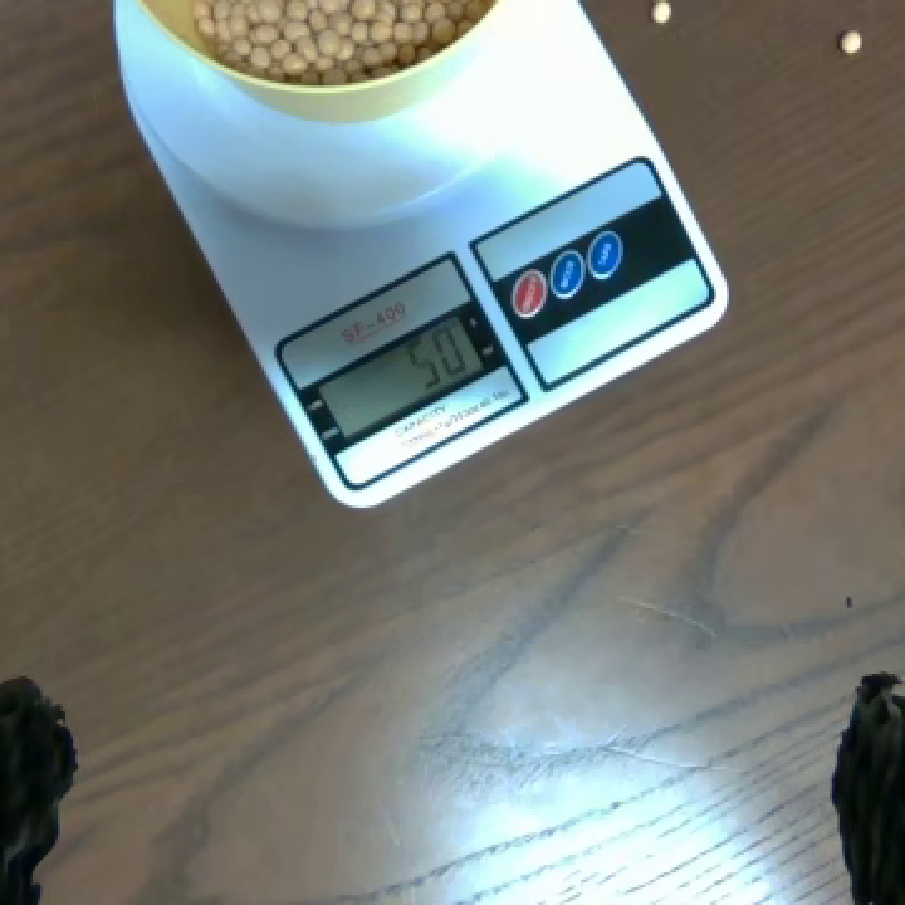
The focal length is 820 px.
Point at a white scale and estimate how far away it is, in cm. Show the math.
Position in the image: (441, 318)
Edges: (214, 270), (612, 64)
Apparent size = √((612 − 214)² + (270 − 64)²) = 448 px
Real size ≈ 15.0 cm
Depth = focal length × real size ÷ apparent size = 820 × 15.0 ÷ 448 = 27.5 cm
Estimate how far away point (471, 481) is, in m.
0.287
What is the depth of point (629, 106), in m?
0.274
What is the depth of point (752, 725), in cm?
28.2
